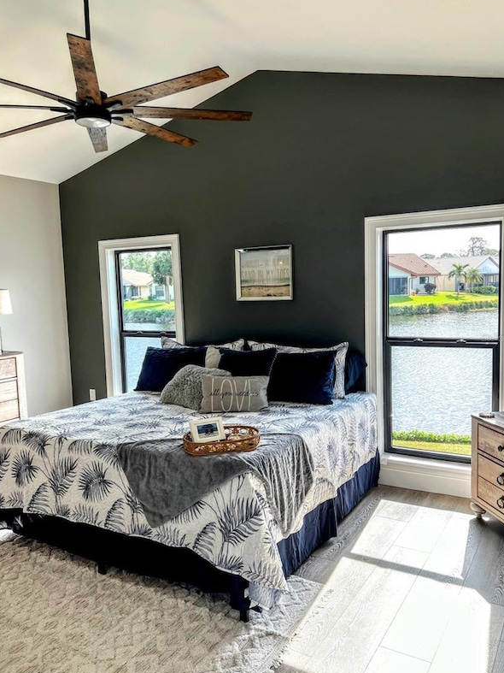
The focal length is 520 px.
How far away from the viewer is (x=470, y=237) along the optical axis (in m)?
3.64

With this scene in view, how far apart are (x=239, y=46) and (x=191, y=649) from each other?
3720 millimetres

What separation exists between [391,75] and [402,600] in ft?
11.0

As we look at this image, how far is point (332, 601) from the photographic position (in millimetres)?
2552

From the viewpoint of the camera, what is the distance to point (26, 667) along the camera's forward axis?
217 cm

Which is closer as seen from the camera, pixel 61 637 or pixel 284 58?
pixel 61 637

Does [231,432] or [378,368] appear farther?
[378,368]

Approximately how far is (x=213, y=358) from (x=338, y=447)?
1340mm

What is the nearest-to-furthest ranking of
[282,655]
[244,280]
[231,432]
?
[282,655] → [231,432] → [244,280]

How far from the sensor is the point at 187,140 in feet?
10.8

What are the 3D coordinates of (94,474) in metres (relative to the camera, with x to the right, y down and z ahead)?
(-0.84, 0.73, 2.78)

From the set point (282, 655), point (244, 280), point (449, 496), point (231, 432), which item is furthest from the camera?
point (244, 280)

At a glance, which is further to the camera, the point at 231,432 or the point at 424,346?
the point at 424,346

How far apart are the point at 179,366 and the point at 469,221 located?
2.41 meters

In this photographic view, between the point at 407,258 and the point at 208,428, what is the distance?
213 cm

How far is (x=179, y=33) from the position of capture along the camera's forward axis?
345 cm

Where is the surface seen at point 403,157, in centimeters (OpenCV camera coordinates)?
(108, -128, 374)

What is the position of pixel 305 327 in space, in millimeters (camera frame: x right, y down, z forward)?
(438, -70, 4288)

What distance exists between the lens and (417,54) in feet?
10.5

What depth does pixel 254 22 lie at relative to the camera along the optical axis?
320 cm

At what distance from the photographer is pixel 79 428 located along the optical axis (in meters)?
3.15

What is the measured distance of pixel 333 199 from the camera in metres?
4.07

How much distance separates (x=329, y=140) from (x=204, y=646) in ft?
11.3
